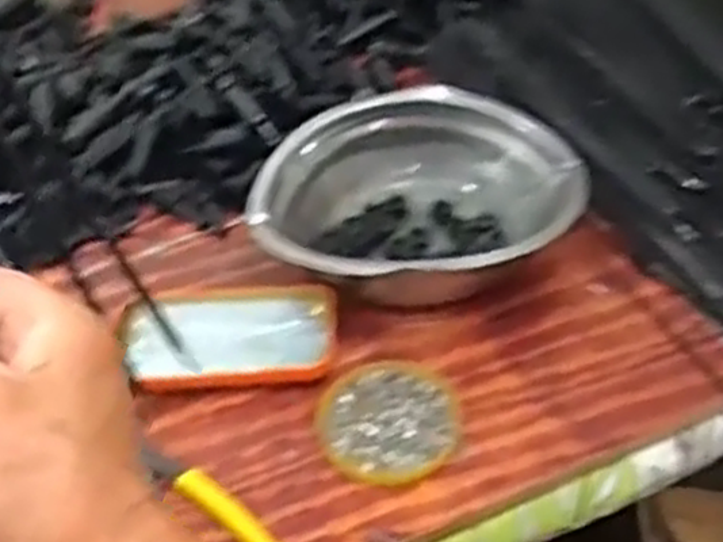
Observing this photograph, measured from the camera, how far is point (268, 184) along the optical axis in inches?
27.52

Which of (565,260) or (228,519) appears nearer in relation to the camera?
(228,519)

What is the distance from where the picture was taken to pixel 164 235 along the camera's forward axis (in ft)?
2.47

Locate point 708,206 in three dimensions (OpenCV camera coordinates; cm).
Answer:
(24.6, -4.5, 71.5)

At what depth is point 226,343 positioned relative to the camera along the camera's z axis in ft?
2.13

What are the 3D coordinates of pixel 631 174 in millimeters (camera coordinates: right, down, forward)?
(199, -71, 748)

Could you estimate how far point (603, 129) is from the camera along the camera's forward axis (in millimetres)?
778

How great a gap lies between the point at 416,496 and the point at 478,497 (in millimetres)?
36

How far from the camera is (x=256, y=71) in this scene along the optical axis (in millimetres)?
828

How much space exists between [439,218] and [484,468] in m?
0.22

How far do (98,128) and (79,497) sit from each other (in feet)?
1.75

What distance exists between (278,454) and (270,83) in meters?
0.35

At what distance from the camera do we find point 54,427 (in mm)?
291

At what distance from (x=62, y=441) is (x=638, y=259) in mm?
511

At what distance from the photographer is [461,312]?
0.68 m

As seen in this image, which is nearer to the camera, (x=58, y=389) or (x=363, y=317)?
(x=58, y=389)

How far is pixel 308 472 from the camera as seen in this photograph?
22.63 inches

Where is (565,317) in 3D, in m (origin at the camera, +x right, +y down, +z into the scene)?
(0.137, 0.032, 0.670)

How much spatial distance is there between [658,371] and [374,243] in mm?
220

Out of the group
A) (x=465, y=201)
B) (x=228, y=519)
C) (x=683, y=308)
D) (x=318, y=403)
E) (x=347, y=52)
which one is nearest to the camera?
(x=228, y=519)

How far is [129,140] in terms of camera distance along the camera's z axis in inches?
30.46

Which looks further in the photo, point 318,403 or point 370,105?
point 370,105

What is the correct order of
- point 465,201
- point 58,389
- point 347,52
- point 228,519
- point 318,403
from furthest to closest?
point 347,52, point 465,201, point 318,403, point 228,519, point 58,389
